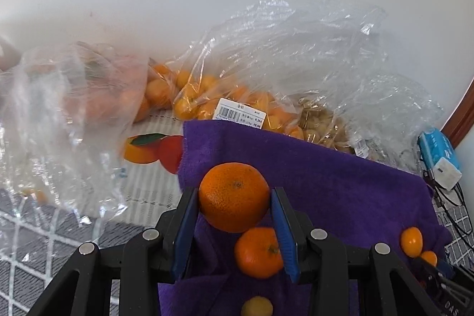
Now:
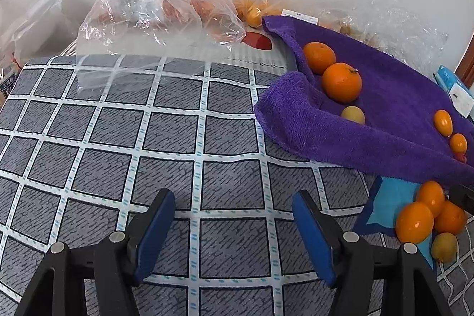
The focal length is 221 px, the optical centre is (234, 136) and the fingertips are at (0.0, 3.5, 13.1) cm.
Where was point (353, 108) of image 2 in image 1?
[258, 301]
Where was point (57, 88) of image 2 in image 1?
out of view
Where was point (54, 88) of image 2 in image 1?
out of view
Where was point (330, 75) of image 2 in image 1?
[241, 251]
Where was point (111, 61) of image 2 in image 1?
[14, 207]
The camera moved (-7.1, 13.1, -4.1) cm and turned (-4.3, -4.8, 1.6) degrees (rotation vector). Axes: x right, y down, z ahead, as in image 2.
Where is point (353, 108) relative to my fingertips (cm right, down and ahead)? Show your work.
In image 1: (258, 301)
Lens distortion: too large to triangulate
Estimated depth ≈ 16.7 cm
Right of the camera ≈ 10.1 cm
Down from the camera ≈ -2.4 cm
From the fingertips = (right, down, depth) − fingertips = (10.1, -2.4, 16.7) − (0.0, 3.5, 13.1) = (10.1, -5.9, 3.6) cm
Between the fingers? no
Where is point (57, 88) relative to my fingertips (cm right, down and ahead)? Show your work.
In image 1: out of view, so can't triangulate
Estimated depth ≈ 14.9 cm
Right of the camera ≈ -16.1 cm
Down from the camera ≈ -4.3 cm
From the fingertips = (right, down, depth) − fingertips = (-16.1, -4.3, 14.9) − (0.0, 3.5, 13.1) = (-16.1, -7.8, 1.8) cm
Between the fingers? no
